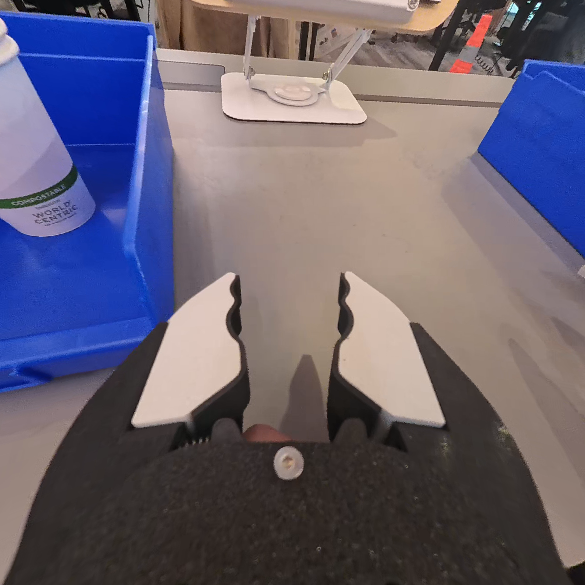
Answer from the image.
Less than 20 centimeters between the lens and the spot at [172, 99]?
1) Yes
2) No
Answer: 2) No
Say whether the spot at [576, 224] is located less than 60 centimeters from the camera that shot this.
1) No
2) Yes
Answer: 2) Yes
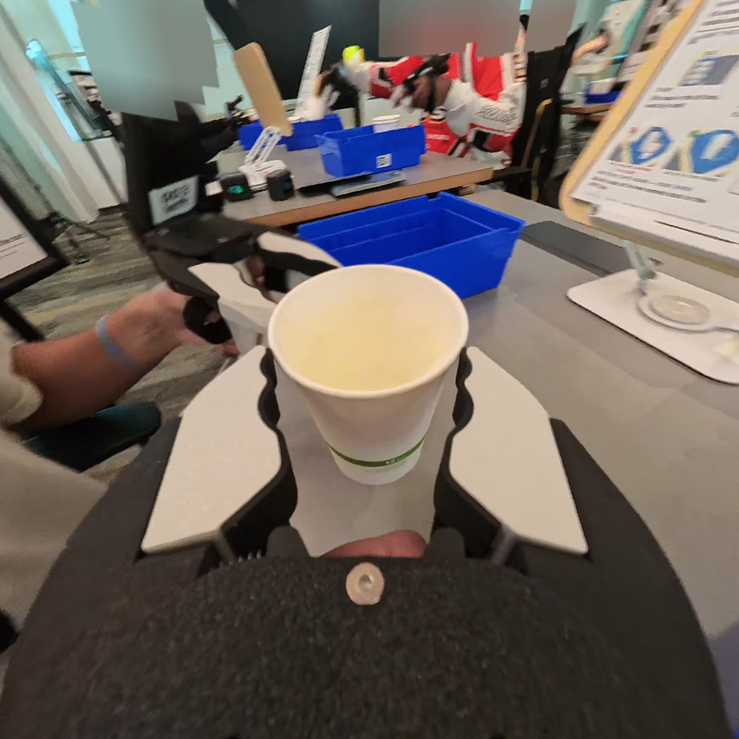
Less than 500 centimeters between the lens and the spot at [50, 326]?
1) No
2) Yes
Answer: 2) Yes
Say whether the spot at [161, 247] is located less than 11 centimeters from the camera that shot this.
1) Yes
2) No
Answer: 2) No
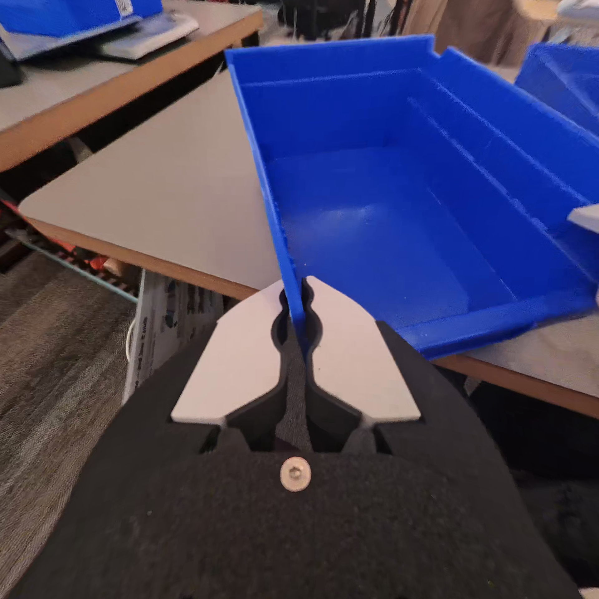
Less than 40 centimeters between the lens and the spot at [396, 202]?
1) No
2) Yes
Answer: 2) Yes
Say whether the spot at [26, 523] is located less than 34 centimeters from the camera that shot this.
1) Yes
2) No
Answer: 2) No
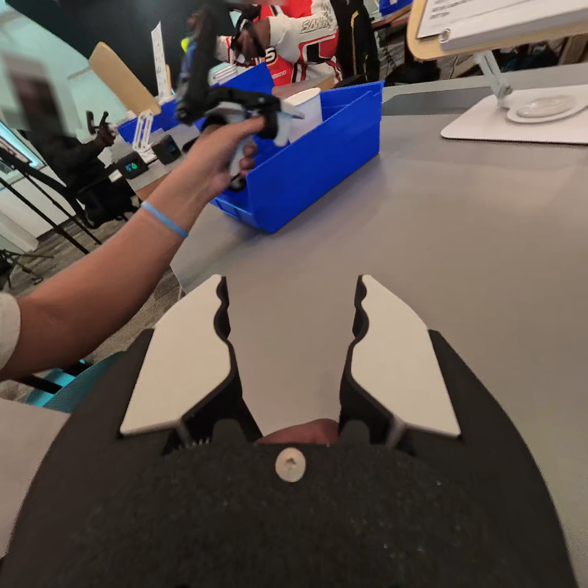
Less than 70 centimeters between the lens and the spot at [71, 309]?
1) No
2) Yes
Answer: 2) Yes
Say whether the spot at [363, 270] is located less than 10 centimeters from the camera that shot this.
1) No
2) Yes
Answer: 1) No
